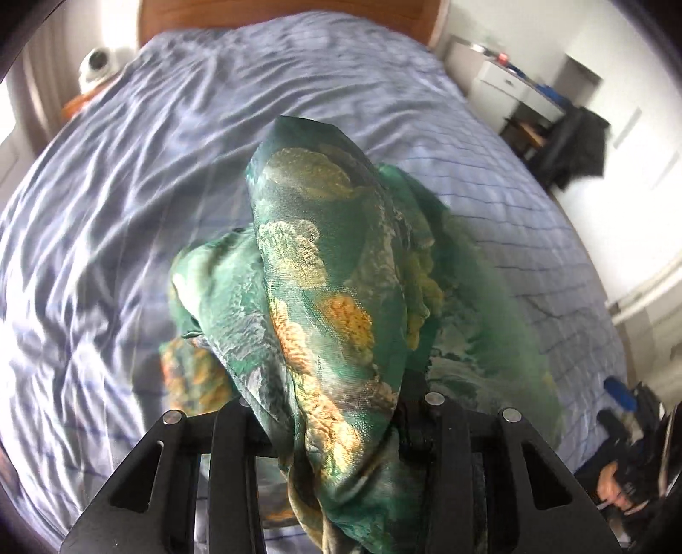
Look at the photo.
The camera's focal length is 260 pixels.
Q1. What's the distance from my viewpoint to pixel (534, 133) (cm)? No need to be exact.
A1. about 139 cm

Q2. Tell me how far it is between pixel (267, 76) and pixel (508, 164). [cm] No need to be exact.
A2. about 73 cm

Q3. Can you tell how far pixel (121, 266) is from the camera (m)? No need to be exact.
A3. about 0.22 m

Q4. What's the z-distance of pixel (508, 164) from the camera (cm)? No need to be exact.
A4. about 57 cm

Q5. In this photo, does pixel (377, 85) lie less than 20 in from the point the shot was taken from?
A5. no

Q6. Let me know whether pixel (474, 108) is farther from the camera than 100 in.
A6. no

